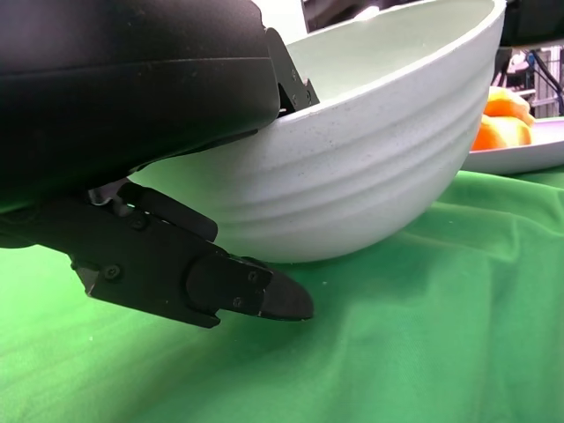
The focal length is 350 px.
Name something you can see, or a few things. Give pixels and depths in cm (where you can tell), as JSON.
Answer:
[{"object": "plate", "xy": [520, 159], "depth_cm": 26.3}, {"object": "bowl", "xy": [352, 166]}]

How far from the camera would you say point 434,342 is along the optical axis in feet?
0.37

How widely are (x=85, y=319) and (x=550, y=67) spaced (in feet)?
9.73

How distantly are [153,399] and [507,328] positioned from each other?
0.12 metres

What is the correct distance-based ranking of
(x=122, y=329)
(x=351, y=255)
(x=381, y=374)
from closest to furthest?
(x=381, y=374) → (x=122, y=329) → (x=351, y=255)

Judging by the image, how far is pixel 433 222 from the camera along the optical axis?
204 mm

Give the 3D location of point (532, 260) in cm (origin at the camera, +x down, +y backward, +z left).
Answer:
(2.1, -14.8, -10.7)

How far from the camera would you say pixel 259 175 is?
0.12 m

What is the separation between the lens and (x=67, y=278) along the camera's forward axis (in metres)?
0.23

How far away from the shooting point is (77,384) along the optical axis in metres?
0.12

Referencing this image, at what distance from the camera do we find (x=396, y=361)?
0.11 meters

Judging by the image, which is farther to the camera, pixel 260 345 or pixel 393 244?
pixel 393 244

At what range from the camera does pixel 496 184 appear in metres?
0.23

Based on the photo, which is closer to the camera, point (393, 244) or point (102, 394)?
point (102, 394)

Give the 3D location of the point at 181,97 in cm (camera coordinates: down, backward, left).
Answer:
(-2.7, -7.9, 2.4)

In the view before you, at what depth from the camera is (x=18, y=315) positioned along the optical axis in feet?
0.62

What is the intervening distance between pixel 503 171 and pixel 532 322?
0.20 meters

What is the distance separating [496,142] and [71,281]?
0.34 m
